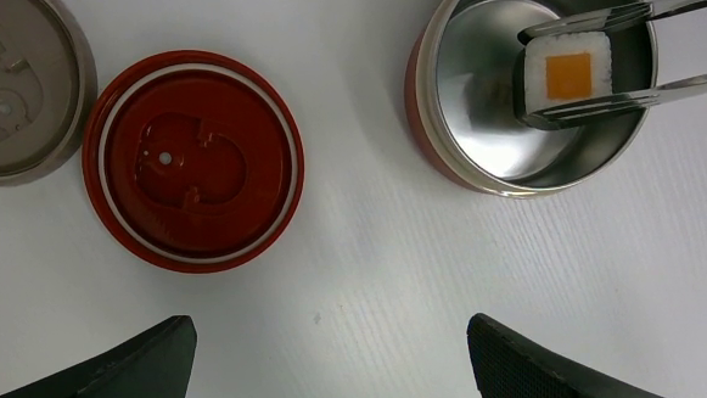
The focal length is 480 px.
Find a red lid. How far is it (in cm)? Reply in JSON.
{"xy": [194, 155], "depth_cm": 26.5}
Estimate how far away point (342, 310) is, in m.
0.289
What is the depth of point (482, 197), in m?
0.284
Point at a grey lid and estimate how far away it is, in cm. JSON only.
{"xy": [10, 59], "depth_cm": 24.8}
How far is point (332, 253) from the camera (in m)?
0.283
